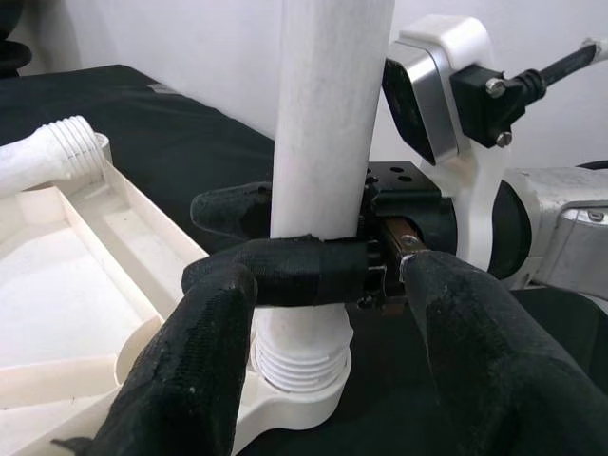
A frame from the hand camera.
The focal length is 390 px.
Operator: Could you estimate how far the surface at (356, 70) is from the camera?
Robot: 12.5 centimeters.
Operator: What's the distance from my viewpoint to the surface at (154, 342)?
Robot: 6.7 centimeters.
Operator: Are the camera and the surface at (407, 47) separated by more than 8 centimeters? Write 1 for yes and 0 for no.
Robot: 1
Operator: Farther one, the surface at (207, 204) or the surface at (358, 95)?
Robot: The surface at (207, 204).
Operator: Give me the difference in range between the surface at (131, 235) and the surface at (335, 398), the first being farther.
Robot: 12.3 centimeters.
Operator: How far apart are the surface at (154, 342) and the surface at (356, 70) in real space, point to point?
Robot: 10.2 centimeters.
Operator: How long would a straight line from the surface at (358, 95) to the surface at (407, 47) be?
Robot: 2.6 centimeters.
